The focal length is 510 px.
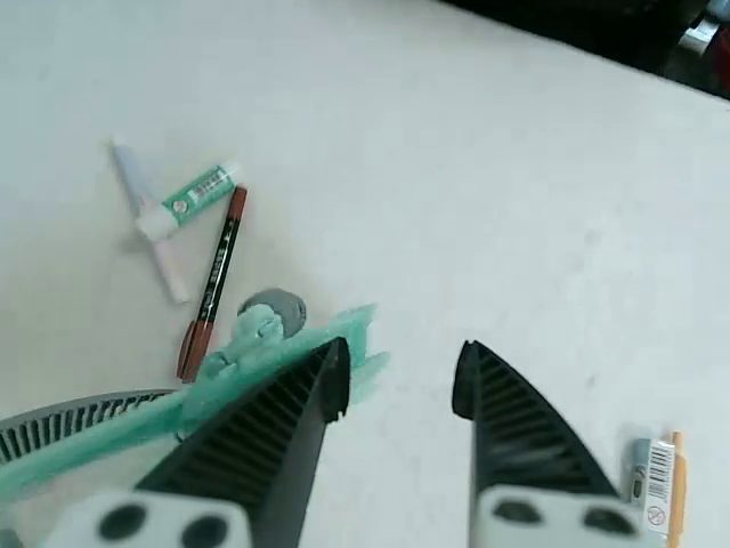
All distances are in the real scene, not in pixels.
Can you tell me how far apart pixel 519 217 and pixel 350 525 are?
0.232 m

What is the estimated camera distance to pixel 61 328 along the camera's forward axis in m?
0.336

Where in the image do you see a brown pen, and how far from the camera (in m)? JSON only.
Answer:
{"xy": [218, 280], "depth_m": 0.344}

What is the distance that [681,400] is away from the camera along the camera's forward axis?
1.119ft

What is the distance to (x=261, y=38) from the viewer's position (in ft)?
1.280

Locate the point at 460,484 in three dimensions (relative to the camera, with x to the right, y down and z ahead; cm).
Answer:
(5.2, 13.1, 32.3)

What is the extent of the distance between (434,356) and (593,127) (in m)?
0.210

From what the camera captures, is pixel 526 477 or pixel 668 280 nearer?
pixel 526 477

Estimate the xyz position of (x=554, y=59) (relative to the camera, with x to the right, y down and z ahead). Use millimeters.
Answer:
(136, -164, 396)

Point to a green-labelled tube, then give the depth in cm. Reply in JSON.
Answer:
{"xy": [196, 192], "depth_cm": 35.3}

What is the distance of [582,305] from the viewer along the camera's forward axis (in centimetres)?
35.2

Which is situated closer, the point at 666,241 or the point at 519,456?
the point at 519,456

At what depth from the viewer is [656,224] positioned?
36.8 cm

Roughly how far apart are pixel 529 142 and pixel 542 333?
14.2 centimetres

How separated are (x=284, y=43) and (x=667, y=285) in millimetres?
328

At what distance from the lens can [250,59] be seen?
0.386m

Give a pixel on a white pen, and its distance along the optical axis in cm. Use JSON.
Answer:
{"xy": [131, 175], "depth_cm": 36.1}

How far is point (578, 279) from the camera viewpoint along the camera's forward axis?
0.356 meters

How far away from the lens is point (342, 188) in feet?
1.199

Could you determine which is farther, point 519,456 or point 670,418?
point 670,418
